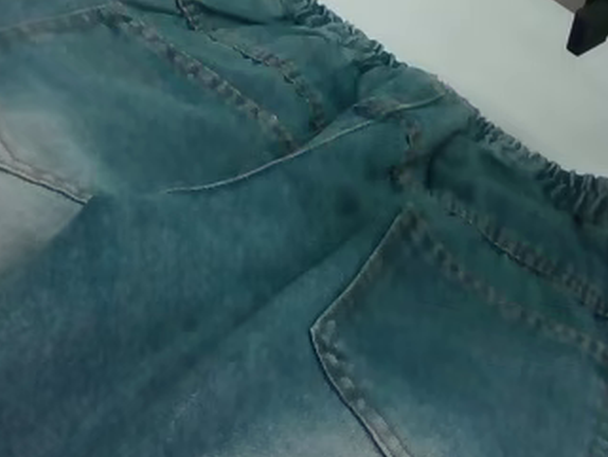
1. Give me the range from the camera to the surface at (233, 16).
It's about 22.0 in away.
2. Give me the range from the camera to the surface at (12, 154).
It's about 15.7 in away.
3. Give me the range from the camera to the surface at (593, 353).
It's about 18.3 in away.
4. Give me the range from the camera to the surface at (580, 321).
It's about 18.9 in away.
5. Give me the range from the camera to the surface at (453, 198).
It's about 20.1 in away.
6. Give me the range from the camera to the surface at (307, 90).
It's about 20.7 in away.
